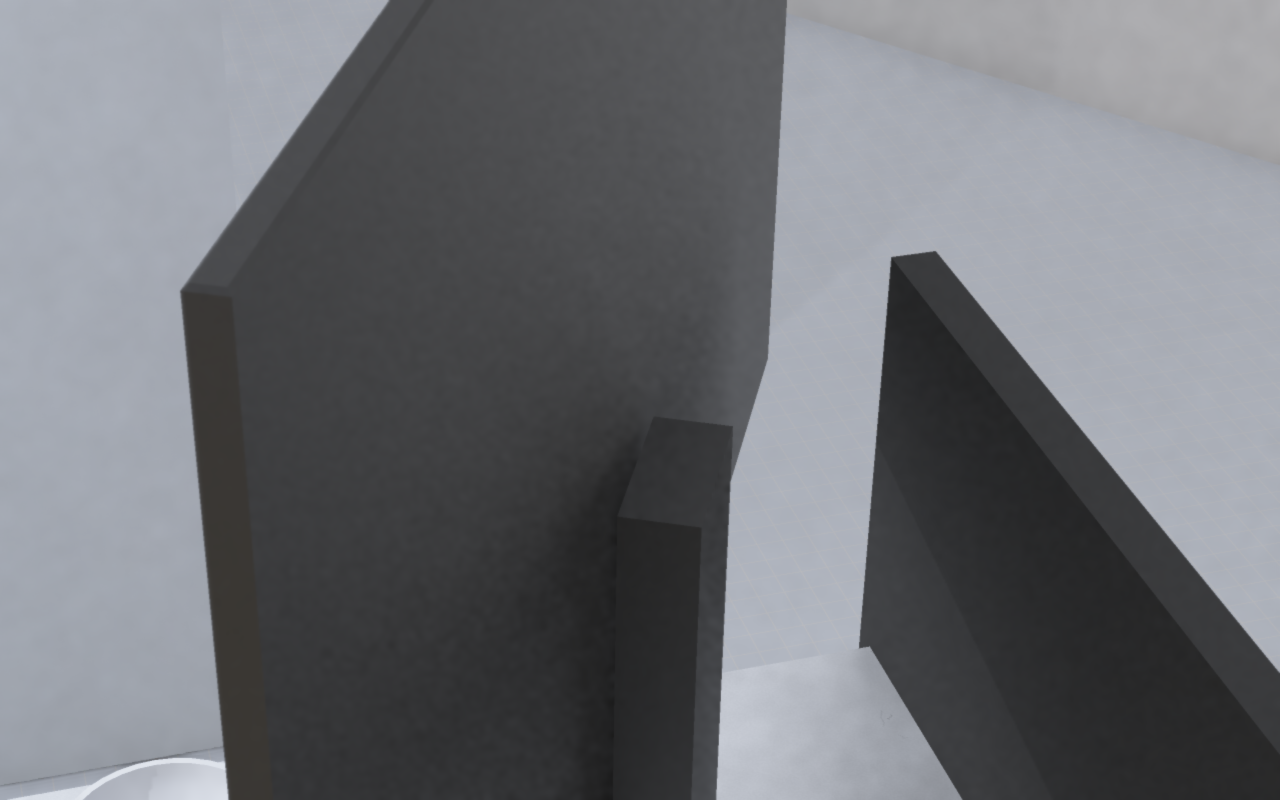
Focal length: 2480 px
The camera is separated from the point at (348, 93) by 41.9 centimetres.
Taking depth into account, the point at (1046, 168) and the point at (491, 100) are 264.7 centimetres apart.
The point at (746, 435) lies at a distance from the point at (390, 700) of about 208.8 centimetres.
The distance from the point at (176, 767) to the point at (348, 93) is 65.1 centimetres.
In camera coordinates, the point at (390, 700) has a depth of 48.7 centimetres.
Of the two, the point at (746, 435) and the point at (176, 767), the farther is the point at (746, 435).
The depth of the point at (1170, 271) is 287.6 centimetres.
